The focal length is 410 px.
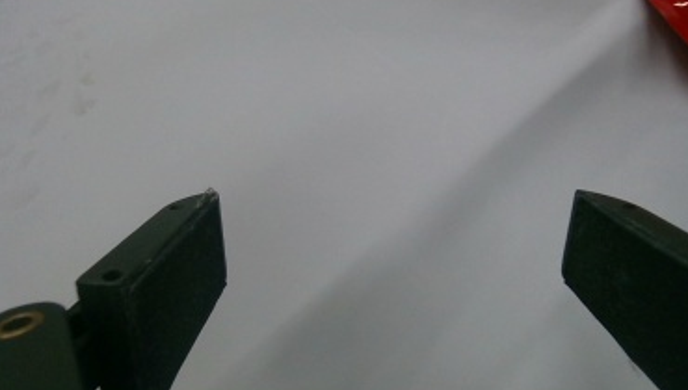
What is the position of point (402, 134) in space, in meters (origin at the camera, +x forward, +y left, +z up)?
(0.176, -0.026, 0.027)

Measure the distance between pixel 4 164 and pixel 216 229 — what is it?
0.171 m

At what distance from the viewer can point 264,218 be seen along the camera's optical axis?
162mm

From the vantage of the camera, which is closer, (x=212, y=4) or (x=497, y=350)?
(x=497, y=350)

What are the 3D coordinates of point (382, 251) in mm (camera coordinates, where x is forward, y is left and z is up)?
(148, -14, -21)

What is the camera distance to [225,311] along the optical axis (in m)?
0.144

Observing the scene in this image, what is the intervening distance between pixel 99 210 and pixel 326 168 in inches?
3.90

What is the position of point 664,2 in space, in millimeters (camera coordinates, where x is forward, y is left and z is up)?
(191, -157, 94)

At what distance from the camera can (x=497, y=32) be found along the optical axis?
0.670 feet

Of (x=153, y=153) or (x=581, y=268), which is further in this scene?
(x=153, y=153)

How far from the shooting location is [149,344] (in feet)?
0.220

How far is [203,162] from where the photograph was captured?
0.595 ft

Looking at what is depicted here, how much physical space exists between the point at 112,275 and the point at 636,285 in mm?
93

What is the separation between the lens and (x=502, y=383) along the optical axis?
12.1 centimetres

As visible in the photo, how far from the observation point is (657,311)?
0.232 ft

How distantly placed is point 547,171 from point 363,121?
3.14 inches

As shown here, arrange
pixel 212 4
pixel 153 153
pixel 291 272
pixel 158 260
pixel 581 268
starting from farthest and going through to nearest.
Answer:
pixel 212 4
pixel 153 153
pixel 291 272
pixel 581 268
pixel 158 260

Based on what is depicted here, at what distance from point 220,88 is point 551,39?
0.168 meters

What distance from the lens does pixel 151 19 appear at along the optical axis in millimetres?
249

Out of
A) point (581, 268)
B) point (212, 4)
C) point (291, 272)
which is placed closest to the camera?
point (581, 268)

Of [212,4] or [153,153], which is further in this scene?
[212,4]

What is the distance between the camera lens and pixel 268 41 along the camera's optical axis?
0.730 feet

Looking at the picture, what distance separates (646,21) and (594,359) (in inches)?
6.78
